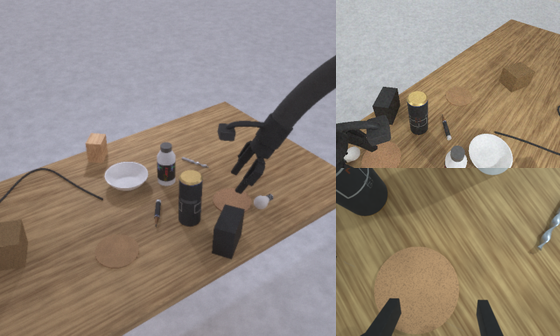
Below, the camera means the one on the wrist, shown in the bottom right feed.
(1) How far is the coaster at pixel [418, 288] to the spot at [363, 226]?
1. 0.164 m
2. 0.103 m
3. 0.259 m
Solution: 2
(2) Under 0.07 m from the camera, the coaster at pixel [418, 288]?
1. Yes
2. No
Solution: 2
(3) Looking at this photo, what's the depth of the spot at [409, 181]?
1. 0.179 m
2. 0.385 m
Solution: 1
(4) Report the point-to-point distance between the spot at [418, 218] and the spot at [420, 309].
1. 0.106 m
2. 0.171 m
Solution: 1
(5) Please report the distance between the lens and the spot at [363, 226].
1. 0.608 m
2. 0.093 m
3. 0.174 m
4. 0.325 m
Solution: 3
